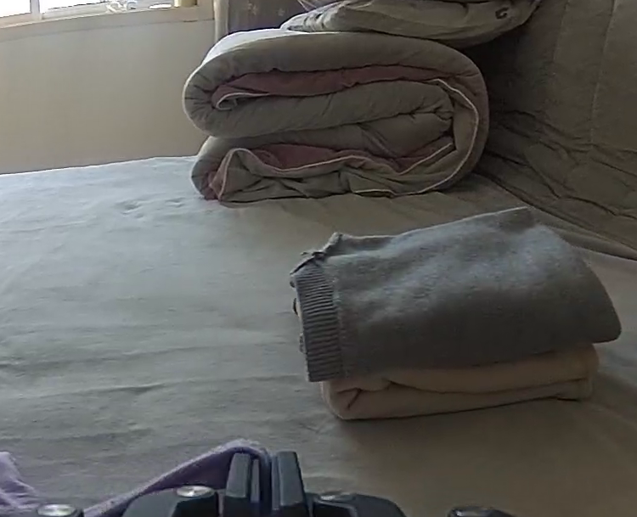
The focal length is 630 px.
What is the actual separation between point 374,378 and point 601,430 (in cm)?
15.4

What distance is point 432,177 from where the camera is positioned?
1.008 m

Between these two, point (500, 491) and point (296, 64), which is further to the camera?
point (296, 64)

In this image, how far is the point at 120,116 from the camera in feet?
7.888

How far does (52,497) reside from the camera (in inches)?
12.29

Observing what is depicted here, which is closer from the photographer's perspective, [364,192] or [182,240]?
[182,240]

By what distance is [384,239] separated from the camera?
0.480 m

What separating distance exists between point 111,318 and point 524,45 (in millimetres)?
856

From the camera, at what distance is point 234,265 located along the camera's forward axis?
69.1 centimetres

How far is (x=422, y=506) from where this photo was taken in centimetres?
31.2

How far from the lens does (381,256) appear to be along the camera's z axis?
0.427m

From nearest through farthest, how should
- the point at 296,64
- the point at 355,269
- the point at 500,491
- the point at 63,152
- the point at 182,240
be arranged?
the point at 500,491 → the point at 355,269 → the point at 182,240 → the point at 296,64 → the point at 63,152

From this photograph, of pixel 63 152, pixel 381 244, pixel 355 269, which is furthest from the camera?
pixel 63 152

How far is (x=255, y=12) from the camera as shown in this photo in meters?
2.275

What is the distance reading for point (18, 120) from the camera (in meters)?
2.324

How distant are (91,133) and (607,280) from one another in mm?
2235

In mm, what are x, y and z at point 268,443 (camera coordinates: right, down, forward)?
(-29, 111, 369)

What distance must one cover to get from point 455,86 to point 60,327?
0.748 metres

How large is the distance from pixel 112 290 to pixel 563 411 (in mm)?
447

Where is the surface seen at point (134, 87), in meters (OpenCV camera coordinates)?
(-0.720, -0.695, 2.387)

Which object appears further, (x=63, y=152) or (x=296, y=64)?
(x=63, y=152)

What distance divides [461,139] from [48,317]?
0.703 metres

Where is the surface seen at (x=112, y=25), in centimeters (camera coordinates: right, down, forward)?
(-80.0, -94.3, 231.1)
